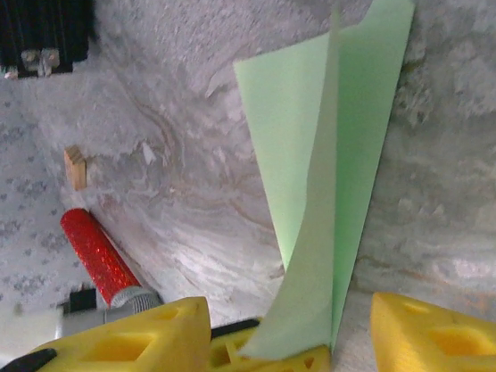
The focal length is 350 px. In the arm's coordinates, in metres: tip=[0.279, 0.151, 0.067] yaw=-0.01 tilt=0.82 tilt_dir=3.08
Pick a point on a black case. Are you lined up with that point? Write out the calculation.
Black case: pixel (45, 10)
Spot straight below the gripper: (396, 234)
Error right in the image ≈ -0.247 m
Error up in the image ≈ 0.087 m
Image right, in the arm's axes = (cos(yaw), sin(yaw)) = (cos(-0.01), sin(-0.01)) = (1.000, -0.010)
Image up, in the arm's axes = (-sin(yaw), cos(yaw)) = (0.010, 1.000)
Move = error right × image right + error up × image up = -0.247 × (1.000, -0.010) + 0.087 × (0.010, 1.000) = (-0.246, 0.089) m
Target = tip + move = (0.279, 0.151) + (-0.246, 0.089) = (0.033, 0.240) m
Length of the move = √((-0.246)² + 0.089²) = 0.262 m
Lined up (within 0.02 m)? 0.262 ≥ 0.02, so no
